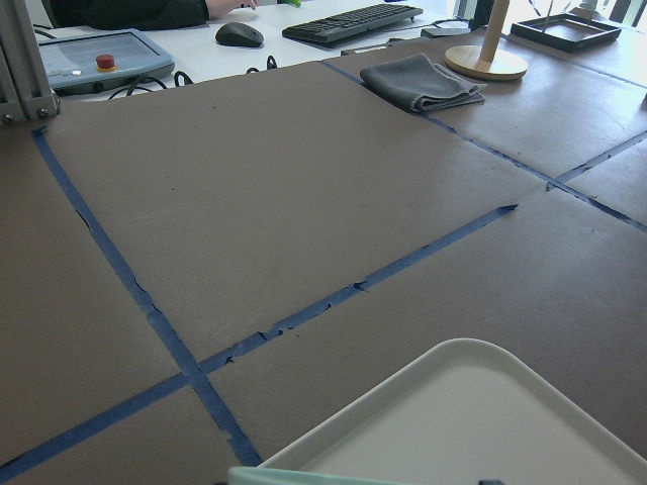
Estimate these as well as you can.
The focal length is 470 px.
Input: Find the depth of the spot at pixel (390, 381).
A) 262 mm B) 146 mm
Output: A
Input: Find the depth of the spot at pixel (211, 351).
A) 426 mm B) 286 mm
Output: B
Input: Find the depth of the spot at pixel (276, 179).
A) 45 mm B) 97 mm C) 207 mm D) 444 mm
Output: D
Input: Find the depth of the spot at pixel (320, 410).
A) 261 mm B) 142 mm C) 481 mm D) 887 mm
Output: A
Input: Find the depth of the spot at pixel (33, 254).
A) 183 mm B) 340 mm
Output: B
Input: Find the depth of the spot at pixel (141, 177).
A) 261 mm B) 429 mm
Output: B
